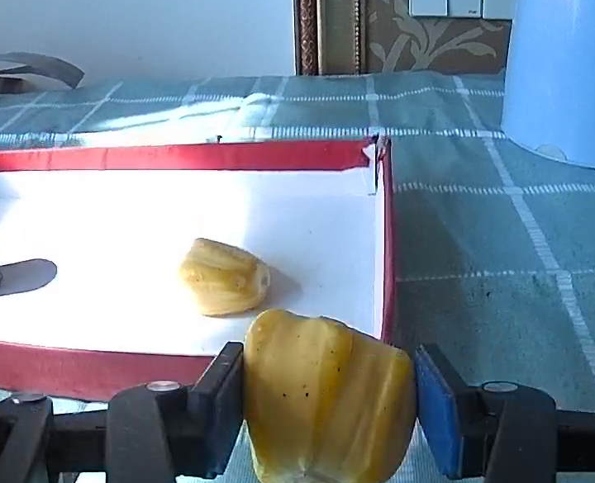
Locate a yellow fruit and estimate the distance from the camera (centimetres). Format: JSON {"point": [329, 404], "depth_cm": 12.3}
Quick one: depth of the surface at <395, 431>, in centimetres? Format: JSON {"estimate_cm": 12.4}
